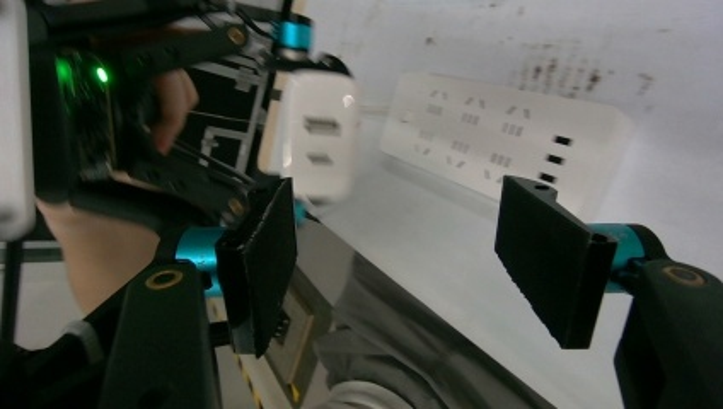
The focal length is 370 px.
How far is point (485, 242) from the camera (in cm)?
33.5
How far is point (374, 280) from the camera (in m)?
0.509
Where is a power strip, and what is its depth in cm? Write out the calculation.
Pixel: (474, 132)
Edge pixels: (387, 119), (615, 165)
Size in the image = √((615 - 387)² + (165 - 119)²) = 233 px
Physical size ≈ 20.9 cm
Depth = focal length × physical size / size in the image = 370 × 20.9 / 233 = 33.2 cm
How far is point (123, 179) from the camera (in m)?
0.164
